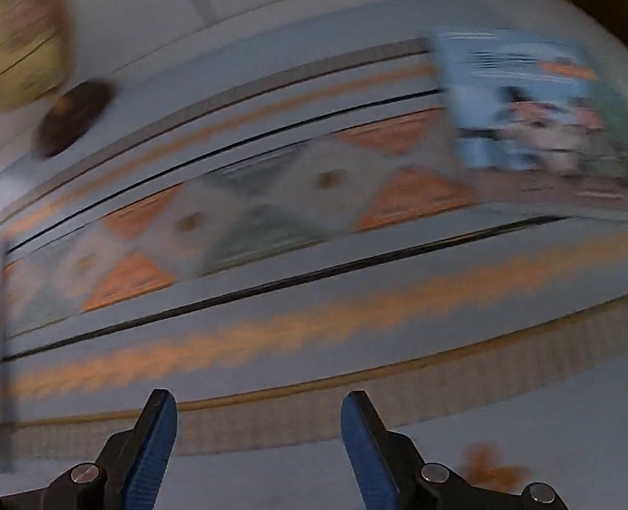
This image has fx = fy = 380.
Please report the distance between the lens and the spot at <273, 25>.
A: 375 mm
B: 230 mm
A
If I'm looking through this camera, how far away is the spot at <331, 234>?
A: 215 mm
B: 328 mm
C: 141 mm
A
Give me the depth of the spot at <188, 440>.
A: 172 mm
B: 83 mm
A
